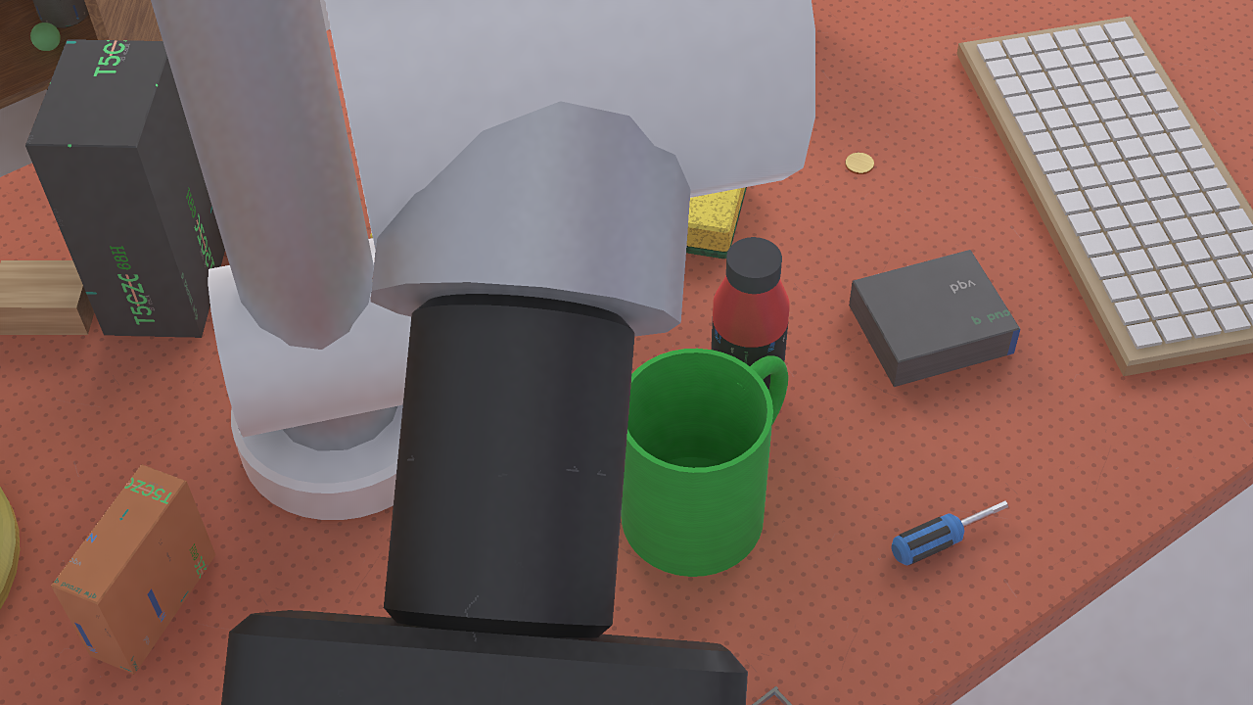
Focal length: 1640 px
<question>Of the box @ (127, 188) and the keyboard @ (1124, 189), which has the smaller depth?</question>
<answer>The box.</answer>
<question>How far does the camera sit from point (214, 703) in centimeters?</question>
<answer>~86.3 cm.</answer>
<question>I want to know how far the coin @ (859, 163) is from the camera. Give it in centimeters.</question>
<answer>~110.5 cm.</answer>
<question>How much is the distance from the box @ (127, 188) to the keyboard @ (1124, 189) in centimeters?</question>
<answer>~62.1 cm.</answer>
